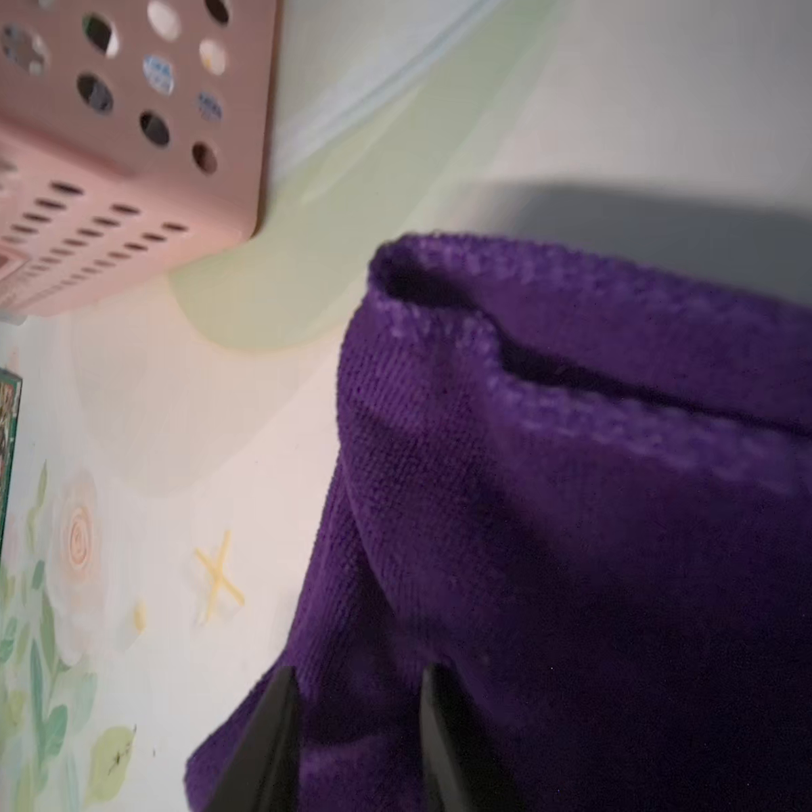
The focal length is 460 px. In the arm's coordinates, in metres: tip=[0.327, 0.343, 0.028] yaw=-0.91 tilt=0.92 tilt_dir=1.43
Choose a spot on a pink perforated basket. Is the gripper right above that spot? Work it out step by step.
Pink perforated basket: pixel (78, 159)
Spot straight below the gripper: (349, 678)
Gap right in the image ≈ -0.049 m
Gap up in the image ≈ 0.109 m
Image right, in the arm's axes = (cos(yaw), sin(yaw)) = (cos(-0.91), sin(-0.91)) = (0.614, -0.790)
Image up, in the arm's axes = (-sin(yaw), cos(yaw)) = (0.790, 0.614)
Move = gap right × image right + gap up × image up = -0.049 × (0.614, -0.790) + 0.109 × (0.790, 0.614) = (0.056, 0.106) m
New position = tip + move = (0.327, 0.343) + (0.056, 0.106) = (0.383, 0.449) m
Length of the move = √(0.056² + 0.106²) = 0.120 m
Lined up (within 0.02 m)? 0.120 ≥ 0.02, so no
